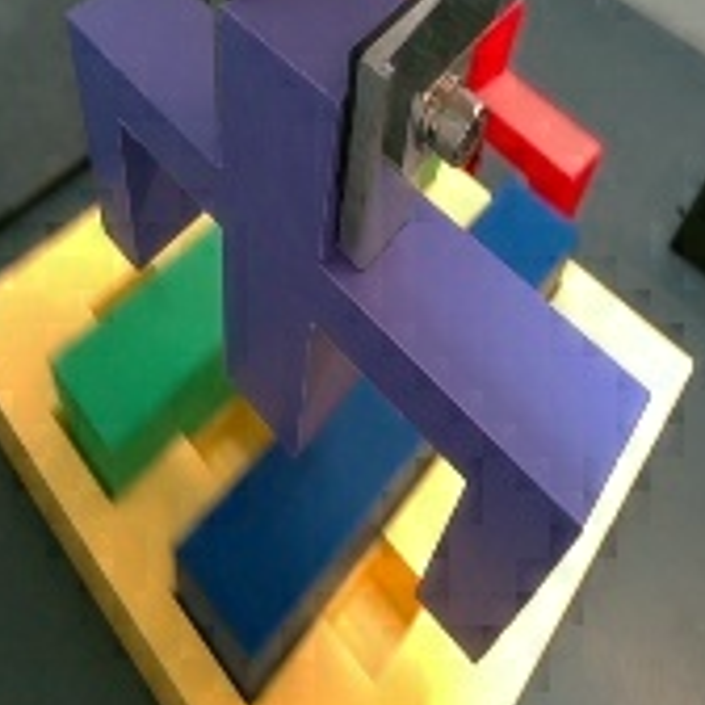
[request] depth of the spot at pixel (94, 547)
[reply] 224 millimetres
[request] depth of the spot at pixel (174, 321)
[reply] 240 millimetres
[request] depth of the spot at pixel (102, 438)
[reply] 213 millimetres
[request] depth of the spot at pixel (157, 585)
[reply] 223 millimetres
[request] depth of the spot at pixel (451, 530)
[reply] 156 millimetres
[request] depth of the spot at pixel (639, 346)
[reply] 308 millimetres
